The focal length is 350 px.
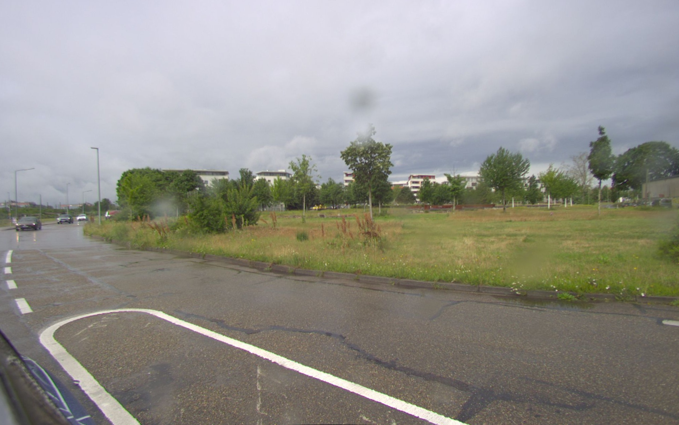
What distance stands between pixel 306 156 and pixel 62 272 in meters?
22.1

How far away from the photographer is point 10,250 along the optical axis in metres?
16.1

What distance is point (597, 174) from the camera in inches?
1033

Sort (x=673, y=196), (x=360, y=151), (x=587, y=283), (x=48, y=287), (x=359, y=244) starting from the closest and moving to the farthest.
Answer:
(x=587, y=283) → (x=48, y=287) → (x=359, y=244) → (x=360, y=151) → (x=673, y=196)

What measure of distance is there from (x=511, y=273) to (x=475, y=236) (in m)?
7.63

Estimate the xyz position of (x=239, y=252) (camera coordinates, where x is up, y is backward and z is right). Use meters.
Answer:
(-1.33, -11.79, -3.15)

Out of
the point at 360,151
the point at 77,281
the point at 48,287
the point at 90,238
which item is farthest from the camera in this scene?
the point at 90,238

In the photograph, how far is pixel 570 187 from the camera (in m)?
66.4

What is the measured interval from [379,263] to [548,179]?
5216 cm

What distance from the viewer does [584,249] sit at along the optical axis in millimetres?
9933

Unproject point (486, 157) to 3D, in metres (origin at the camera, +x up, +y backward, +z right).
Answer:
(5.98, -40.47, 17.45)

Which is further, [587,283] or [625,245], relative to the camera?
[625,245]

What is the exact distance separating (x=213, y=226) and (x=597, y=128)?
91.0 ft

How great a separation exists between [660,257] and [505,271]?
14.1 feet

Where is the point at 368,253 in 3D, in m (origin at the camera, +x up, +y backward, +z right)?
(-1.14, -9.94, 0.97)

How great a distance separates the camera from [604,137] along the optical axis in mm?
26113

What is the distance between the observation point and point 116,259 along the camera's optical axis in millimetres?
12682

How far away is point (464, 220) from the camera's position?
1051 inches

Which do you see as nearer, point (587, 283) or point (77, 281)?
point (587, 283)

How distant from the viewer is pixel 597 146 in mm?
26127

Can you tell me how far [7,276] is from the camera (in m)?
9.04

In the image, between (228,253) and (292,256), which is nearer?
(292,256)

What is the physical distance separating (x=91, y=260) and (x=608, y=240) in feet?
57.1
